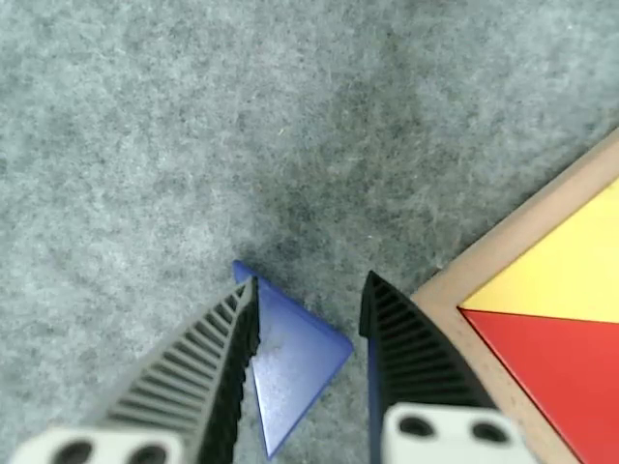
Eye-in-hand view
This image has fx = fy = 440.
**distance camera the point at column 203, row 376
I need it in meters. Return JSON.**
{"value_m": 0.085}

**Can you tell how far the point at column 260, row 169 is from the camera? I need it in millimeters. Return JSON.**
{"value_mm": 148}

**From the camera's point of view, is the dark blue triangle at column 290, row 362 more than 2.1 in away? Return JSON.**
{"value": true}

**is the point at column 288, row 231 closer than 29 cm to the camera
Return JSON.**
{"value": true}

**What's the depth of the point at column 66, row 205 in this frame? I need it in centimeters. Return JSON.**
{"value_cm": 15.0}

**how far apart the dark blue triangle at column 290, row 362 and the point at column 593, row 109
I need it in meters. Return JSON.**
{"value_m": 0.127}

